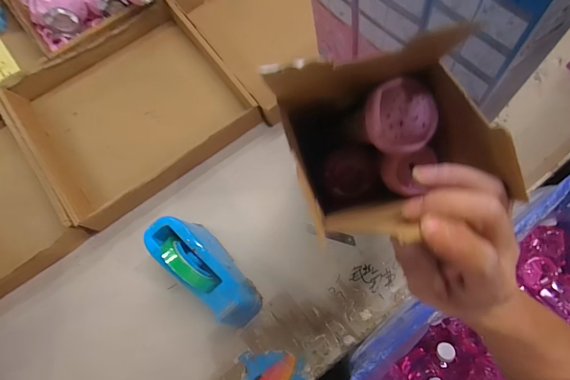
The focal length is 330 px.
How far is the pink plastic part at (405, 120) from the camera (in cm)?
23.5
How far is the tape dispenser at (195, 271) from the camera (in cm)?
53.1
